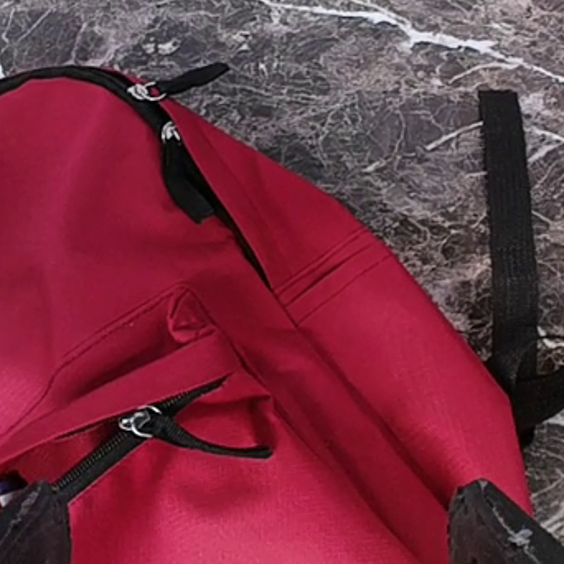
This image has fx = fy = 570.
If the centre marker had to be moved to sit on the red fabric @ 43,294, should the marker go left or right?
Answer: left
Would the centre of the photo get closer to the red fabric @ 43,294 if the red fabric @ 43,294 were nudged slightly leftward?
Answer: no
